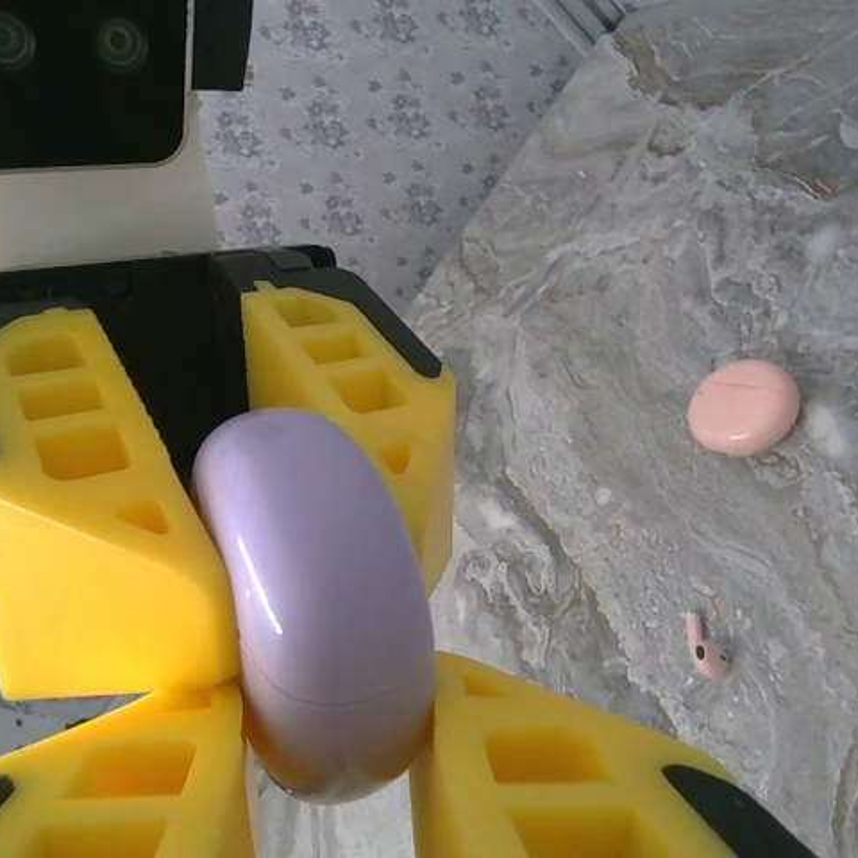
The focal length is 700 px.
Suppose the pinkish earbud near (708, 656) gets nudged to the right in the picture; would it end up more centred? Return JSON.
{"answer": "no"}
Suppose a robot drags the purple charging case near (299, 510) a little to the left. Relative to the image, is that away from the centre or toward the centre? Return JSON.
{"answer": "away from the centre"}
